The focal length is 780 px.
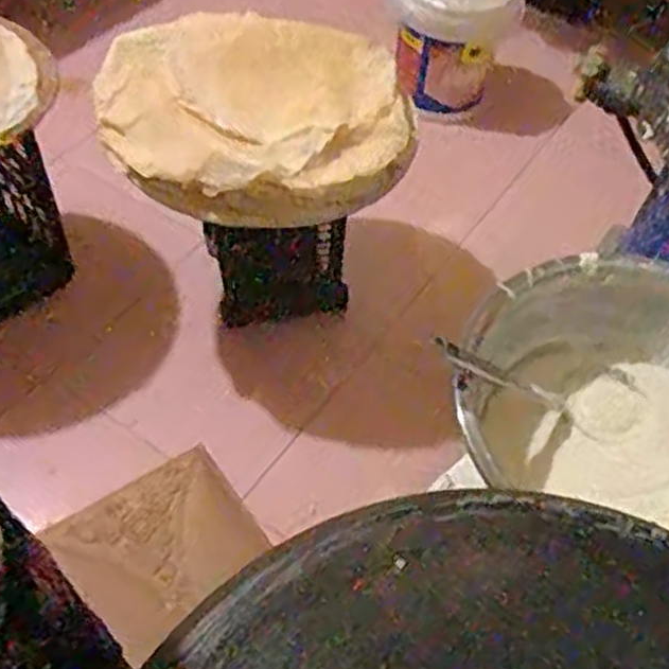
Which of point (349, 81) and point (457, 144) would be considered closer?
point (349, 81)

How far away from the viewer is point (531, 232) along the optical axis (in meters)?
2.22

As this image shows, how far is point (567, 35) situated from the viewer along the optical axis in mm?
2060

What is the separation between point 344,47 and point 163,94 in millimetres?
332

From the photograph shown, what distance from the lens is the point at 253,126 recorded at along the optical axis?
1318 mm

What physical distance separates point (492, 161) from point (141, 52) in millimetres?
1169

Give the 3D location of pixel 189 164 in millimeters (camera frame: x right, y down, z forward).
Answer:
(-229, -267, 1237)

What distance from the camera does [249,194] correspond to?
1.23 m

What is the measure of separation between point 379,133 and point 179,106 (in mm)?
335

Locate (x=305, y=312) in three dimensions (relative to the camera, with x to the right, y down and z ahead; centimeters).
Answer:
(-6.5, -5.1, 178.1)

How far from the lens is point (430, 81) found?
86.23 inches

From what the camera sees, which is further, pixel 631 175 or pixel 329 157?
pixel 631 175

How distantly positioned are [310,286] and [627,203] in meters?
0.94

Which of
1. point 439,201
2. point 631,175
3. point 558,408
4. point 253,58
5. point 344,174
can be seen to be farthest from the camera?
point 439,201

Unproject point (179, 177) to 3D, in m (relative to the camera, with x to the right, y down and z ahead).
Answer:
(-0.245, -0.249, 1.244)

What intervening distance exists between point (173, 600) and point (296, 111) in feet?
2.85

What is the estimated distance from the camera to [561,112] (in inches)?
83.77

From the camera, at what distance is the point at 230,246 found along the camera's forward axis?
1.80 m

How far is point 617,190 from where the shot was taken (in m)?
2.09

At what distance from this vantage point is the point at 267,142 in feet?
4.20

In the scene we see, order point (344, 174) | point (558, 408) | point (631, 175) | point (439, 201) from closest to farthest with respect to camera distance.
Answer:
point (558, 408)
point (344, 174)
point (631, 175)
point (439, 201)

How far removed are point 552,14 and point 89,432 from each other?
1.58 meters

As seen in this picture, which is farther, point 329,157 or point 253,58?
point 253,58
